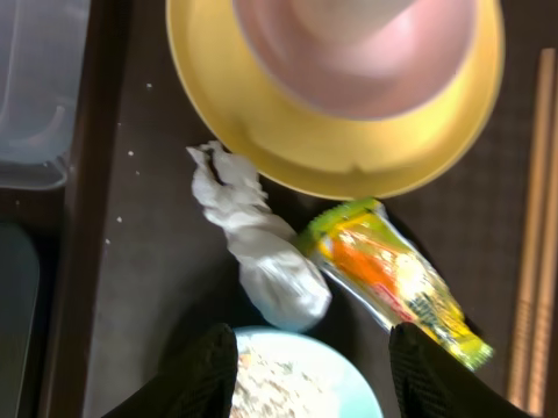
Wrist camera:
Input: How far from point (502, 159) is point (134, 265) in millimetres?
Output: Roughly 227 mm
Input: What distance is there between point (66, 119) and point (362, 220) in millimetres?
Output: Roughly 155 mm
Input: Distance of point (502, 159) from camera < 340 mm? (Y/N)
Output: Y
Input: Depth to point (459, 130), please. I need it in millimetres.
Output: Roughly 208 mm
